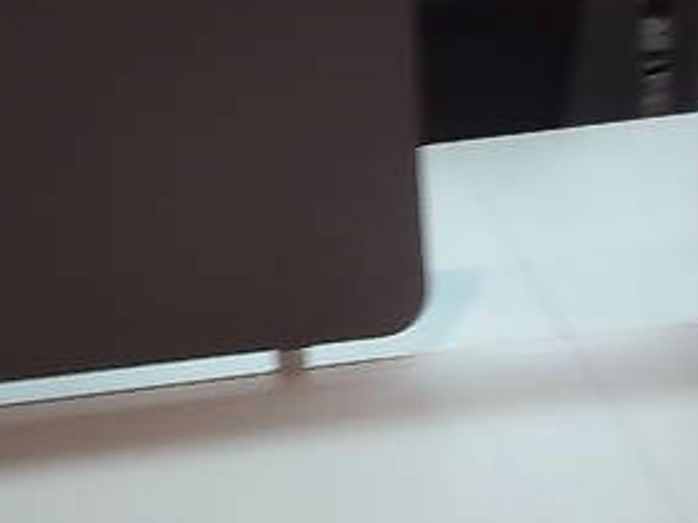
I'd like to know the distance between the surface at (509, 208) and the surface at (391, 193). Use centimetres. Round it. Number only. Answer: 46
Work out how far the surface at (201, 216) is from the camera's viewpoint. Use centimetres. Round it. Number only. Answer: 76
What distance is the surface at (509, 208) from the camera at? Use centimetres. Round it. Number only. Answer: 120
